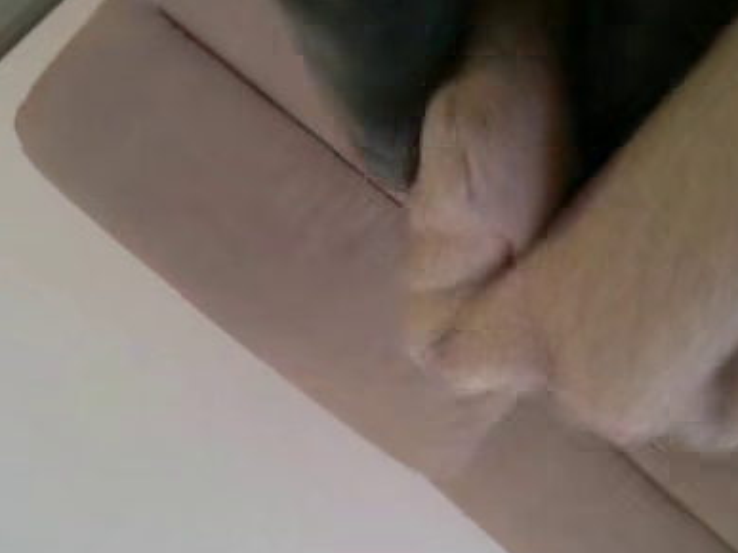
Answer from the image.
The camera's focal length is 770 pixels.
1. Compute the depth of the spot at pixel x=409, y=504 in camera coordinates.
Approximately 86 cm.
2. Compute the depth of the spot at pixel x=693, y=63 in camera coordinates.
Approximately 6 cm.
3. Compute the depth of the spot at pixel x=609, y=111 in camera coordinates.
Approximately 6 cm.
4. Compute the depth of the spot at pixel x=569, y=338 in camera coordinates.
Approximately 7 cm.
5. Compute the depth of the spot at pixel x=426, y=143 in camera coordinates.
Approximately 7 cm.
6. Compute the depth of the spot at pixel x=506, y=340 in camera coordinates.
Approximately 8 cm.
